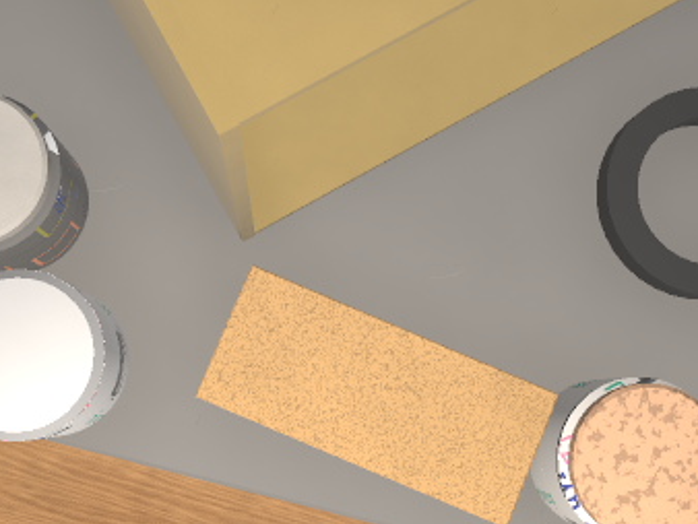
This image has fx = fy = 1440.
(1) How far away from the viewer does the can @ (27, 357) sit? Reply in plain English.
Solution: In this image, the depth of the can @ (27, 357) is roughly 24.3 inches.
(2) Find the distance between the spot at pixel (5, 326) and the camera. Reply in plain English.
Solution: The spot at pixel (5, 326) has a depth from the camera of 24.3 inches.
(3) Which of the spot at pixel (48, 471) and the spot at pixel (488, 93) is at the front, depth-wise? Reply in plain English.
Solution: Weighing the spot at pixel (48, 471) against the spot at pixel (488, 93) for camera distance, the nearer is the spot at pixel (488, 93).
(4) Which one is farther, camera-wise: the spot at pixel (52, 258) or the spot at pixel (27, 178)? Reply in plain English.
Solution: For the spot at pixel (52, 258) versus the spot at pixel (27, 178), the deeper object is the spot at pixel (52, 258).
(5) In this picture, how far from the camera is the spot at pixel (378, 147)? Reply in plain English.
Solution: The distance from the camera to the spot at pixel (378, 147) is 29.1 inches.
